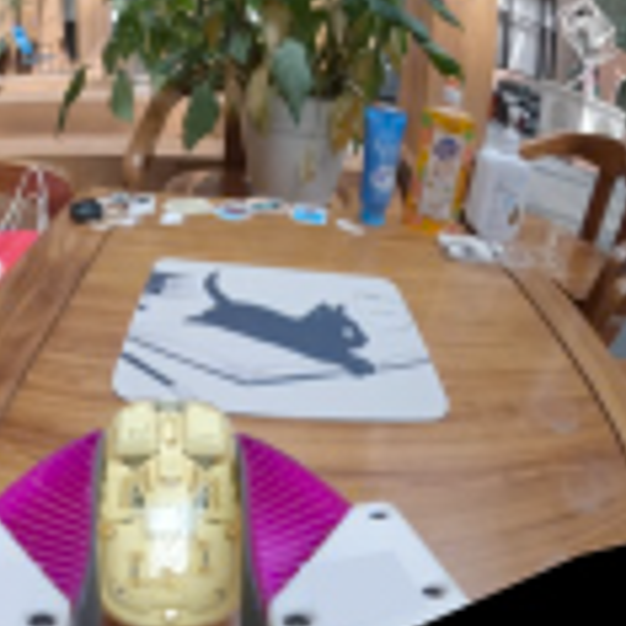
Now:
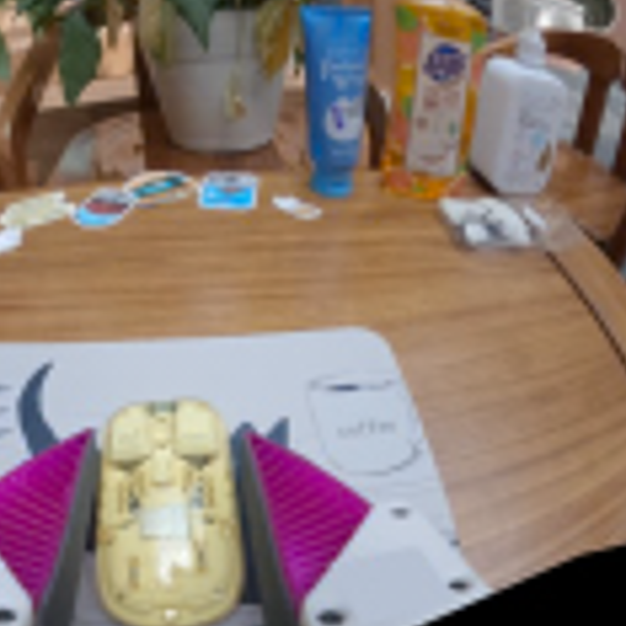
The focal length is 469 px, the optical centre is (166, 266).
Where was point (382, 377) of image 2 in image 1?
[392, 298]
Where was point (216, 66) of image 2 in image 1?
[297, 141]
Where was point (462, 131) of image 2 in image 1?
[455, 191]
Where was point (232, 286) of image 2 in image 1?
[314, 255]
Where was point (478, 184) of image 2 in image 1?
[467, 229]
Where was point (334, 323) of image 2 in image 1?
[368, 276]
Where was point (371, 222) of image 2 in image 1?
[394, 239]
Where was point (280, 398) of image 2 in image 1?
[341, 298]
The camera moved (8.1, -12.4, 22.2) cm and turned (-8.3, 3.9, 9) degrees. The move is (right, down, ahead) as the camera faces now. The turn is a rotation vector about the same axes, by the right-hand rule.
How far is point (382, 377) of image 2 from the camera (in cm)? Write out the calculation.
Match in image 1: (392, 298)
Lens distortion: too large to triangulate
Estimated depth ≈ 22.7 cm
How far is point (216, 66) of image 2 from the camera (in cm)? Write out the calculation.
Match in image 1: (297, 141)
Lens distortion: too large to triangulate
Estimated depth ≈ 69.7 cm
